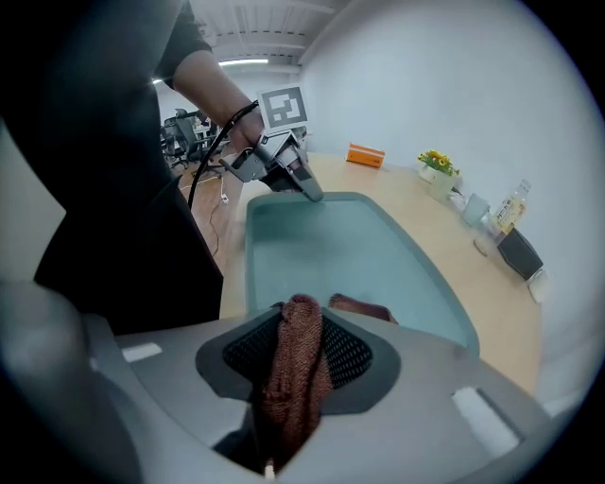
How far does the surface at x=368, y=167 lie from the point of view of this shot? Tell me briefly.
The range from the camera to the surface at x=368, y=167 is 0.52 meters.
How far does the surface at x=426, y=275 lie from the point of view of this shot? Tell me briefly.
The range from the camera to the surface at x=426, y=275 is 0.17 meters.
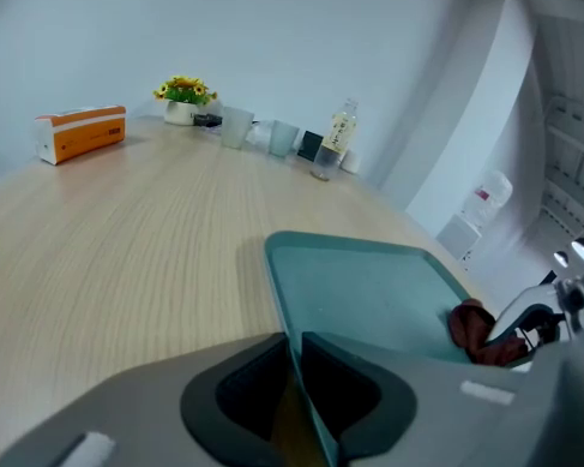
How far does the surface at x=397, y=391 lie from the point of view of this shot? Tell me briefly.
The range from the camera to the surface at x=397, y=391 is 0.04 meters.
How far does the surface at x=178, y=107 lie from the point of view of this shot? Tell me briefly.
The range from the camera to the surface at x=178, y=107 is 0.49 meters.
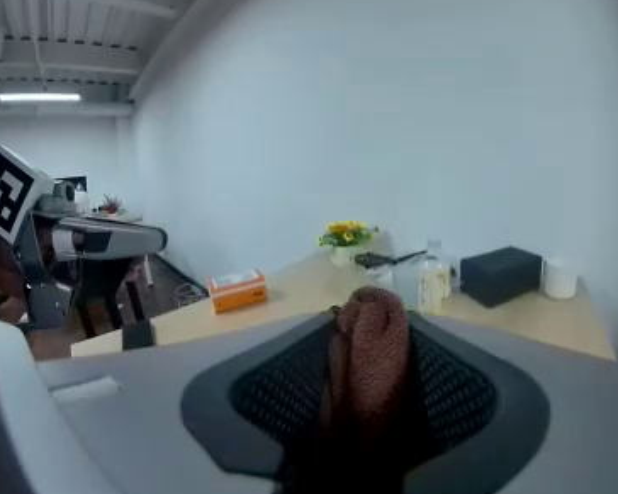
How far does the surface at x=292, y=44 lie from the point of view of this shot? Tell me briefly.
The range from the camera to the surface at x=292, y=44 is 1.06 meters.
How far does the surface at x=240, y=34 lie from the point of view of this shot? Tell me briefly.
The range from the camera to the surface at x=240, y=34 is 1.32 meters.
